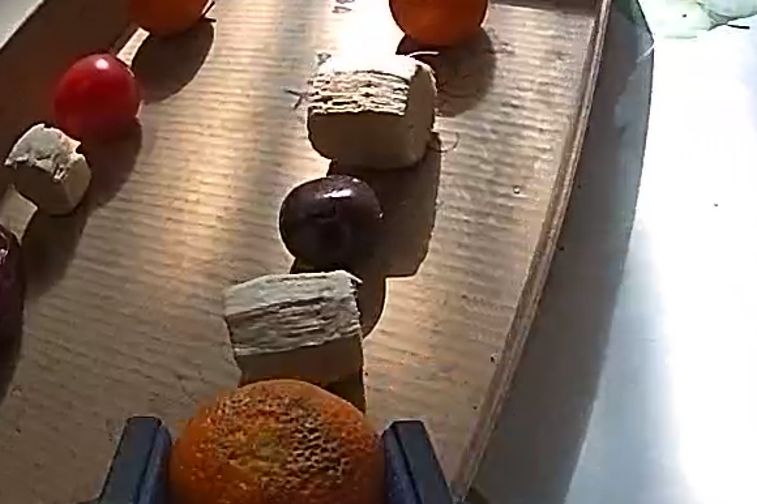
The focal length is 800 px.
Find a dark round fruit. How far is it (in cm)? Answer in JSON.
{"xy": [326, 218], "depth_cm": 20.7}
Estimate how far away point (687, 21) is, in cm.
23.8
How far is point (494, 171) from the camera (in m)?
0.22
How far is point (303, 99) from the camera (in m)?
0.26
